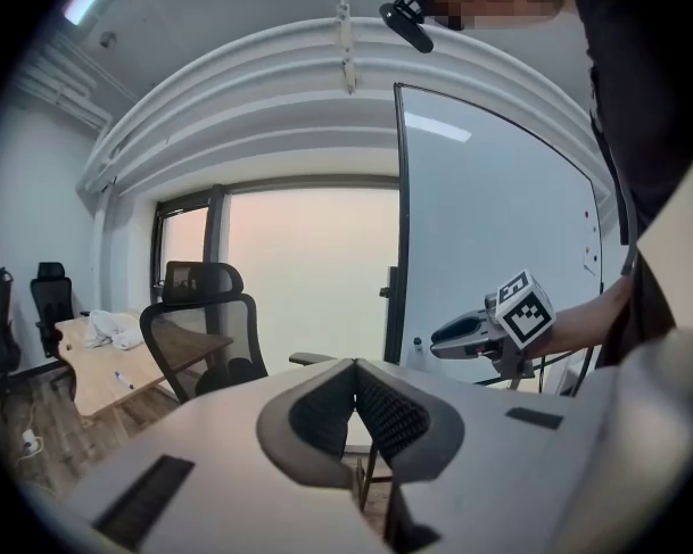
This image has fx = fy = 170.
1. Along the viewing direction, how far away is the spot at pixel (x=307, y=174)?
The camera is 103.6 centimetres from the spot at pixel (x=307, y=174).
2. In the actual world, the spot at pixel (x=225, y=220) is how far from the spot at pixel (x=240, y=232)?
That's roughly 19.2 centimetres.
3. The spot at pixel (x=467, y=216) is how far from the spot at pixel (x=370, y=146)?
About 68.9 centimetres.
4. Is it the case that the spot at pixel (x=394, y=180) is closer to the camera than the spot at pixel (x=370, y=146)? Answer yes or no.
No.
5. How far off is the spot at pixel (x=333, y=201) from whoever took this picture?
It's about 107.6 centimetres away.
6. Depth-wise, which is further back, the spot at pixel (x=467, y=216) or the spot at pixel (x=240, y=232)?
Looks like the spot at pixel (x=240, y=232).
